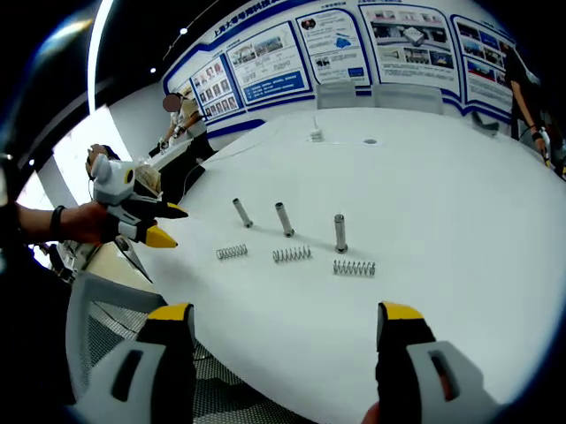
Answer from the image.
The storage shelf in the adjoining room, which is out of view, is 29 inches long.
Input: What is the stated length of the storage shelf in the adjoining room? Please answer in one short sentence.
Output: The storage shelf is stated to be 29 inches long.
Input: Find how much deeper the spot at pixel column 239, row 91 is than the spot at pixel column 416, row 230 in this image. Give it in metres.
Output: 2.163 m
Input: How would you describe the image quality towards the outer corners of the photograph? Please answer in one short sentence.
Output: The corners are darkened by heavy vignetting consistent with a wide-angle lens.
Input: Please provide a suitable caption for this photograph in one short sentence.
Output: Metal pins and coiled springs are arranged on a white table in front of a wall of information panels.
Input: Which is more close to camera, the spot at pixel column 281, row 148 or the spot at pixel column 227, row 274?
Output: the spot at pixel column 227, row 274
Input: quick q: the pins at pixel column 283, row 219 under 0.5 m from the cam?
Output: yes
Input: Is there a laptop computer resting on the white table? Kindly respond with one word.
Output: No
